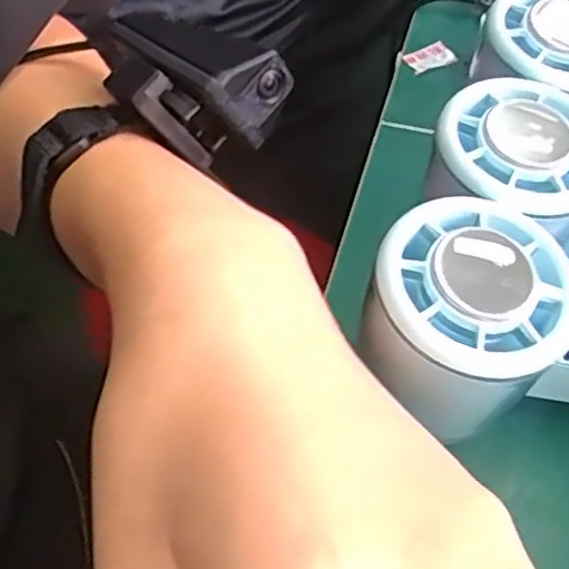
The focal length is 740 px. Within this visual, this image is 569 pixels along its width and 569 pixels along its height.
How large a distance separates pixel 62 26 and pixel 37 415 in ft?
0.60

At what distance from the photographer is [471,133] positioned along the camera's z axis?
9.35 inches

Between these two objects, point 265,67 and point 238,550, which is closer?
point 238,550

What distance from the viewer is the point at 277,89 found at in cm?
24.8

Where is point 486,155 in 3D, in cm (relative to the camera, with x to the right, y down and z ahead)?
(6.4, -4.1, 23.0)

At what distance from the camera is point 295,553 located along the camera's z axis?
126mm

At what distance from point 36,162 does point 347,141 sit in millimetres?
323

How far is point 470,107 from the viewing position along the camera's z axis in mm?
243

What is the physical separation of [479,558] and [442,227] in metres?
0.10

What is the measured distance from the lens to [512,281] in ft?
0.65

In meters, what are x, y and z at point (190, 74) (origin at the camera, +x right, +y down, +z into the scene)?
(-0.030, -0.068, 0.240)

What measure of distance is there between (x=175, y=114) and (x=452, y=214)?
9.8cm

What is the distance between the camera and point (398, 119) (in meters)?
0.33

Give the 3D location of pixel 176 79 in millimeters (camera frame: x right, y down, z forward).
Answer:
(-35, -67, 244)

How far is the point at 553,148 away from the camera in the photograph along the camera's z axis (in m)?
0.23

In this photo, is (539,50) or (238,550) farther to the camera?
(539,50)

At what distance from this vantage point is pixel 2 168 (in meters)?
0.31

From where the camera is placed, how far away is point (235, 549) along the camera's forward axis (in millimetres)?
130

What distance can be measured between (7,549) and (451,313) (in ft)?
0.86

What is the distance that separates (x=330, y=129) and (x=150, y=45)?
30.4cm
